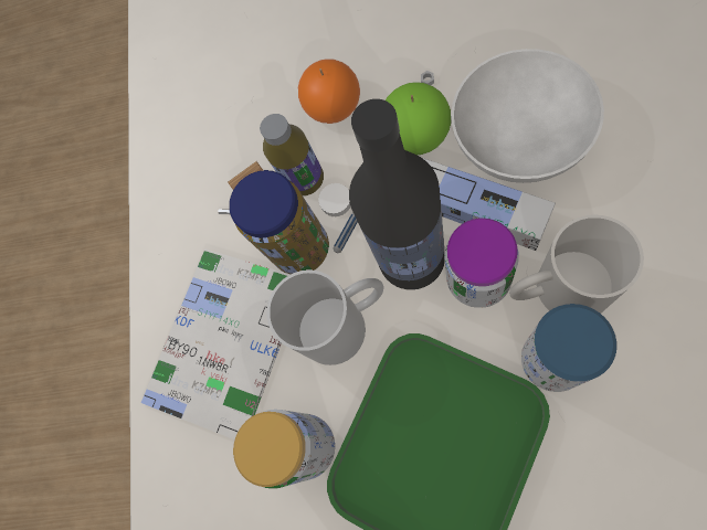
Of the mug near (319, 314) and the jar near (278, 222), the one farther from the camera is the mug.
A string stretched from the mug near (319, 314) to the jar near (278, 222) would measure 15 cm.
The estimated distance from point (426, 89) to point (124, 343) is 122 cm.
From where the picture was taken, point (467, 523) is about 56 cm away.
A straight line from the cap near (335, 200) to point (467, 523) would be 38 cm long.
